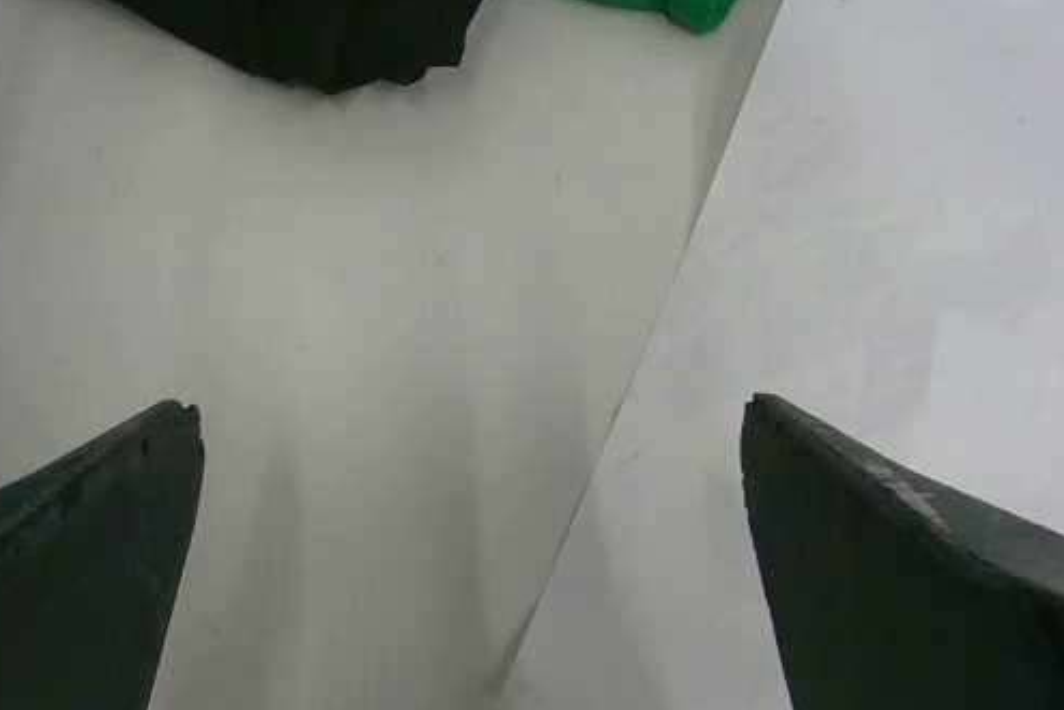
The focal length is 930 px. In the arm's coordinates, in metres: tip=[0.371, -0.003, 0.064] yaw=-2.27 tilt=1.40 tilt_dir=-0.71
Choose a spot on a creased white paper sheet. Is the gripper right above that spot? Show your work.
Creased white paper sheet: pixel (1032, 259)
Going straight down, the gripper lands at: (468, 513)
Offset right in the picture ≈ 0.139 m
Offset up in the picture ≈ 0.062 m
Picture right, in the arm's axes = (cos(yaw), sin(yaw)) = (cos(-2.27), sin(-2.27)) = (-0.644, -0.765)
Picture up, in the arm's axes = (-sin(yaw), cos(yaw)) = (0.765, -0.644)
Move = offset right × picture right + offset up × picture up = 0.139 × (-0.644, -0.765) + 0.062 × (0.765, -0.644) = (-0.042, -0.146) m
Target = tip + move = (0.371, -0.003) + (-0.042, -0.146) = (0.329, -0.149) m
Length of the move = √((-0.042)² + (-0.146)²) = 0.152 m
Lined up (within 0.02 m)? 0.152 ≥ 0.02, so no
